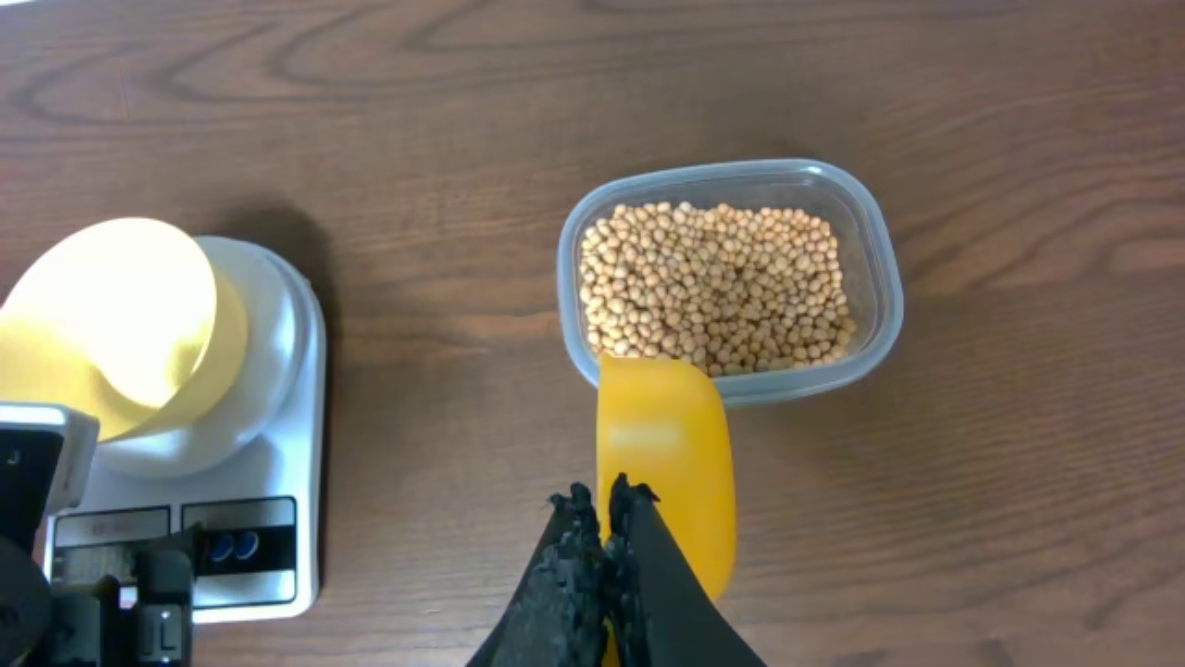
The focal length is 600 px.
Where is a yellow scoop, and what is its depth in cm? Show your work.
Location: (121, 314)
Edge pixels: (124, 219), (124, 436)
Size in the image = 436 - 219 = 217 px
True size ~ 11.4 cm
Distance = focal length * true size / size in the image = 600 * 11.4 / 217 = 31.5 cm
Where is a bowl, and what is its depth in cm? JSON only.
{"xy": [811, 186], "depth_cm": 30.8}
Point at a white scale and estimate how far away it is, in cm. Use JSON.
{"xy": [224, 473], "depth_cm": 33.1}
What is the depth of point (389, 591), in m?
0.326
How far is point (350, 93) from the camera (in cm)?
43.3
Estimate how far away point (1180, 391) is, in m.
0.324
